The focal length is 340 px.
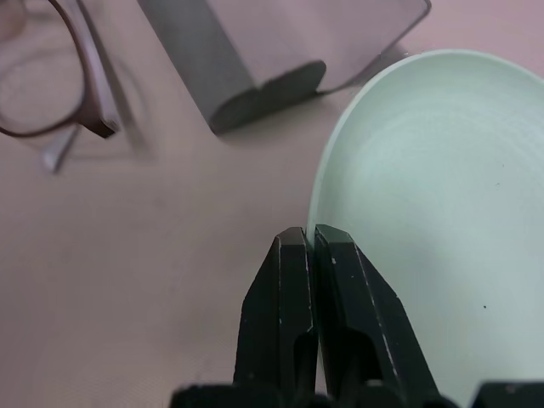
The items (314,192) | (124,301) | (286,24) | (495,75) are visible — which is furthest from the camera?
(286,24)

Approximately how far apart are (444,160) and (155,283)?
0.132 m

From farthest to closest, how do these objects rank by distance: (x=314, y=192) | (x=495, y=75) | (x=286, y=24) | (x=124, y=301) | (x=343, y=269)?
1. (x=286, y=24)
2. (x=495, y=75)
3. (x=124, y=301)
4. (x=314, y=192)
5. (x=343, y=269)

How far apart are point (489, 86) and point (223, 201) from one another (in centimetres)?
13.1

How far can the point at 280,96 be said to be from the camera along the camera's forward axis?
0.517ft

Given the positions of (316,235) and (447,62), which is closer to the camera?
(316,235)

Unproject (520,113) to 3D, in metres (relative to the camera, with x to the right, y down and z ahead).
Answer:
(0.118, -0.043, 0.155)

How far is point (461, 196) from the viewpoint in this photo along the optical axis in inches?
5.62

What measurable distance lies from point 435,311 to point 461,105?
0.093 meters

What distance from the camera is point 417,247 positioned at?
12.8 cm

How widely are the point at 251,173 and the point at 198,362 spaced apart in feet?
0.272

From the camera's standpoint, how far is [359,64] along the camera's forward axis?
196 mm

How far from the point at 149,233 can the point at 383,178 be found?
9.7 centimetres

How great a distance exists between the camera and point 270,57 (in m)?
0.179

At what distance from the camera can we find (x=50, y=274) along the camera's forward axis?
0.401 feet

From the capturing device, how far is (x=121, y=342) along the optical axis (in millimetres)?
122

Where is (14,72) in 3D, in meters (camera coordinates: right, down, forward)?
(-0.108, -0.057, 0.140)

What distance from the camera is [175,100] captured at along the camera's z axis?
159 millimetres

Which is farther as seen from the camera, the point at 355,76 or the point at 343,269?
the point at 355,76

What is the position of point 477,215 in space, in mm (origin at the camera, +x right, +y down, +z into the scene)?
(89, 4, 143)

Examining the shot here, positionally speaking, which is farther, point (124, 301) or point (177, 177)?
point (177, 177)

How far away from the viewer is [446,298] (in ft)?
0.419
